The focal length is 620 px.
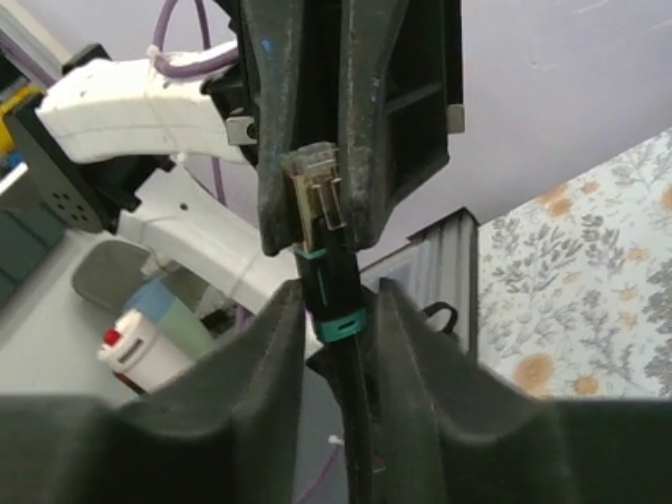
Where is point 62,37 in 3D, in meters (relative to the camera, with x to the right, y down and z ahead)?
(-0.343, -0.270, 0.766)

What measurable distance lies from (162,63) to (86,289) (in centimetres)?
244.1

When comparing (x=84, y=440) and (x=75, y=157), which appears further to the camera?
(x=75, y=157)

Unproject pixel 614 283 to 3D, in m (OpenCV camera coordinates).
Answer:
(0.247, 0.028, 0.547)

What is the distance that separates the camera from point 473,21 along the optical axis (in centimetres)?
66.0

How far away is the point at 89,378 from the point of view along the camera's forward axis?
2.550m

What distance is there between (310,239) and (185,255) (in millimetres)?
393

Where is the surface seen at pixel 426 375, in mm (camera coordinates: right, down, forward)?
(13, 17, 87)

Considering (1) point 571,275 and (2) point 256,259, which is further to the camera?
(1) point 571,275

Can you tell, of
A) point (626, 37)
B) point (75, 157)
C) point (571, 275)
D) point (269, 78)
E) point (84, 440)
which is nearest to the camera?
point (84, 440)

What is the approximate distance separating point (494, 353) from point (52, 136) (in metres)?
0.422

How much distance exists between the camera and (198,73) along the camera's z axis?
353mm

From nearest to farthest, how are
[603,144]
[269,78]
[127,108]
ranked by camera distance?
[269,78] → [127,108] → [603,144]

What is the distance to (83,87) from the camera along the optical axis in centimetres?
41.7

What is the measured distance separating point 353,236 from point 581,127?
0.664 meters

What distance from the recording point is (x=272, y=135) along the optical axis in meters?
0.134

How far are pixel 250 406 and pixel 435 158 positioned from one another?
126mm

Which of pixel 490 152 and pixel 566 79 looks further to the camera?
pixel 490 152

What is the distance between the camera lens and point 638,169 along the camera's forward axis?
2.072 ft

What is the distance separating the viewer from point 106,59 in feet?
1.525

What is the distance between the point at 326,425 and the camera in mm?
702

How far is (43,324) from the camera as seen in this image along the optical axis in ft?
8.211

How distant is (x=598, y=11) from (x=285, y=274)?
1.419 feet
